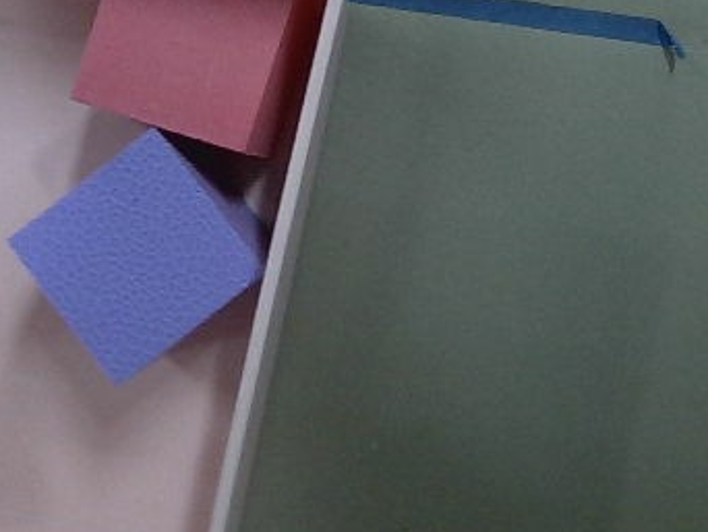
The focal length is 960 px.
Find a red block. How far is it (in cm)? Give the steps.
Pixel: (189, 56)
Edges: (97, 10), (293, 70)
Span in pixels = sqrt((293 - 97)^2 + (70 - 10)^2) = 205 px
Real span: about 6.7 cm
Distance from the camera = focal length * real span / span in pixels = 960 * 6.7 / 205 = 31.4 cm
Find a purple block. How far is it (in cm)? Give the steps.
Pixel: (137, 257)
Edges: (63, 314), (218, 194)
Span in pixels = sqrt((218 - 63)^2 + (314 - 194)^2) = 196 px
Real span: about 6.3 cm
Distance from the camera = focal length * real span / span in pixels = 960 * 6.3 / 196 = 30.9 cm
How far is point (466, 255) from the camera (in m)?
0.371
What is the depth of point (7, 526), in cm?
36.3
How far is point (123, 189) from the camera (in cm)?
31.2
